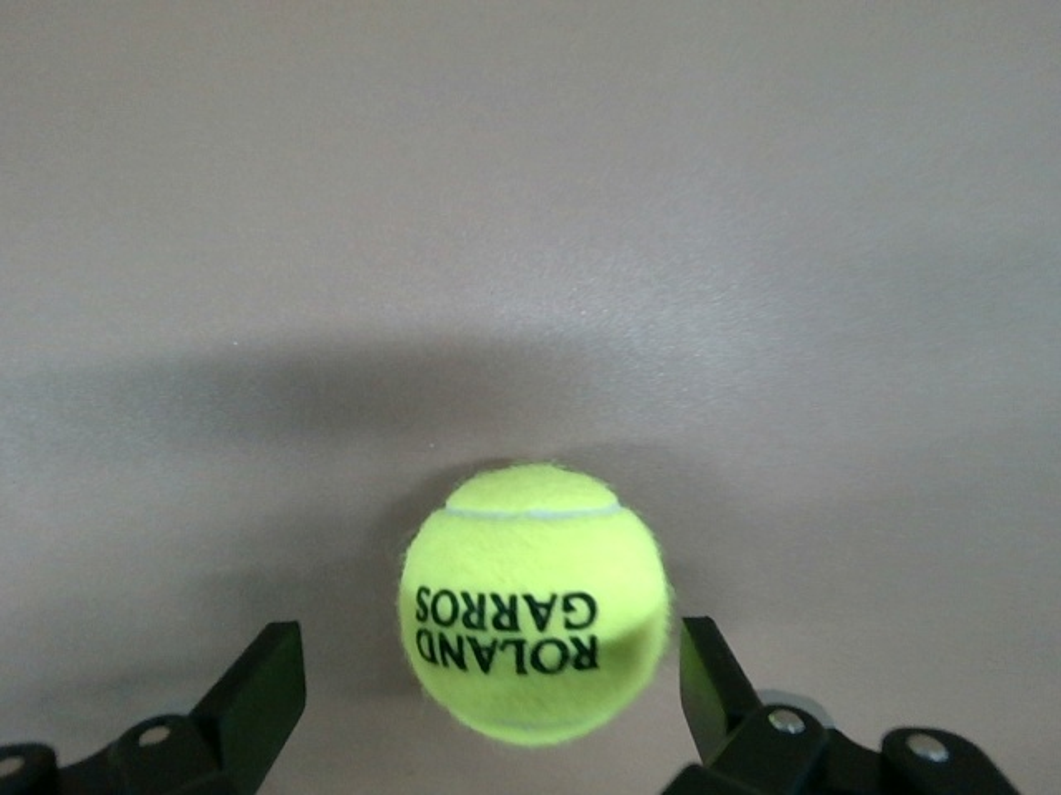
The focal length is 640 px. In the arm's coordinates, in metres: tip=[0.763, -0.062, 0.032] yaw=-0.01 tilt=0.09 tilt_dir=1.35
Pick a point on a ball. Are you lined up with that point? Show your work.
Ball: at (534, 605)
Spot straight below the gripper: (492, 633)
Gap right in the picture ≈ 0.011 m
Gap up in the picture ≈ 0.015 m
Picture right, in the arm's axes = (cos(yaw), sin(yaw)) = (cos(-0.01), sin(-0.01)) = (1.000, -0.010)
Picture up, in the arm's axes = (-sin(yaw), cos(yaw)) = (0.010, 1.000)
Move = gap right × picture right + gap up × picture up = 0.011 × (1.000, -0.010) + 0.015 × (0.010, 1.000) = (0.011, 0.015) m
Target = tip + move = (0.763, -0.062) + (0.011, 0.015) = (0.774, -0.047) m
Distance to move = √(0.011² + 0.015²) = 0.019 m
Lined up (within 0.02 m)? 0.019 < 0.02, so yes
